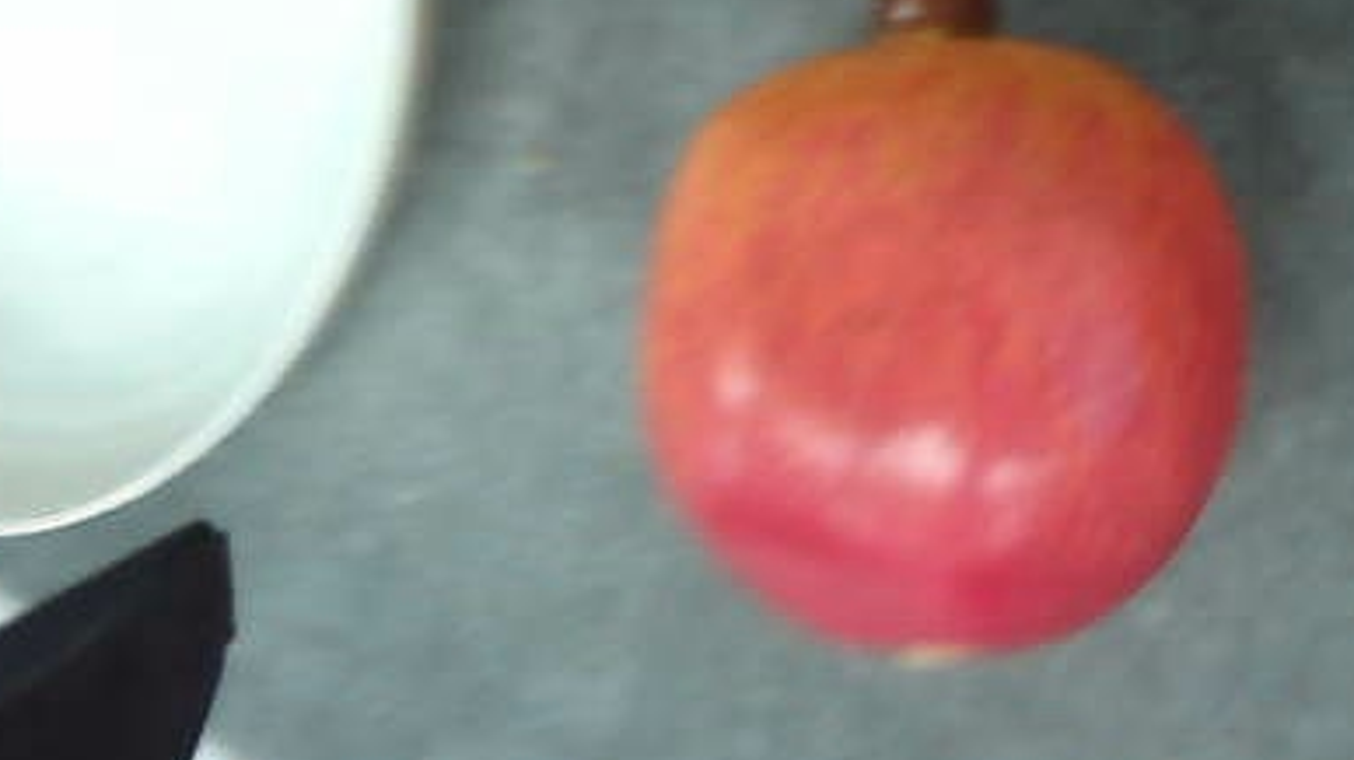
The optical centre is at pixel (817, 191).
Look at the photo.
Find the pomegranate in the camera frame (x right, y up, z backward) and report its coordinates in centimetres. 1.4, -1.5, -17.0
